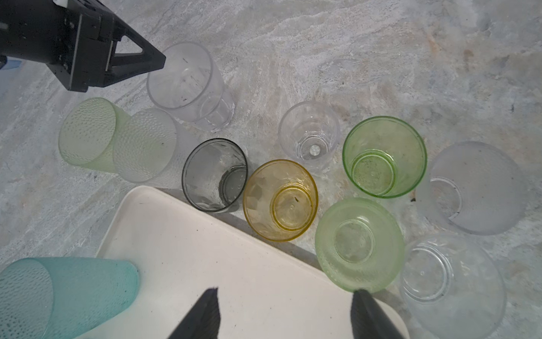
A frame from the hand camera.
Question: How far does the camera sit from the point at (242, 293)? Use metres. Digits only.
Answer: 0.307

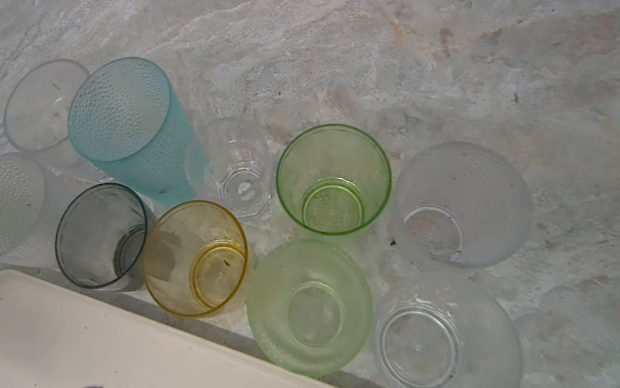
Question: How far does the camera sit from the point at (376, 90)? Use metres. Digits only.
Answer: 0.380

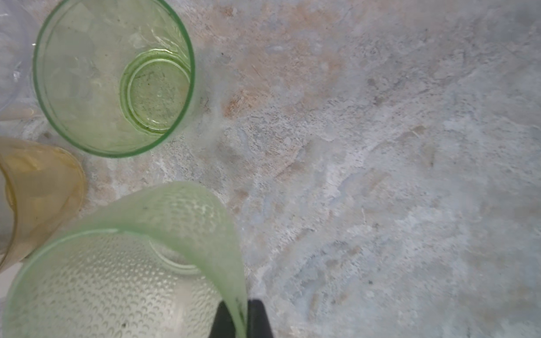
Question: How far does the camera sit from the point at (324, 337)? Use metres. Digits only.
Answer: 0.229

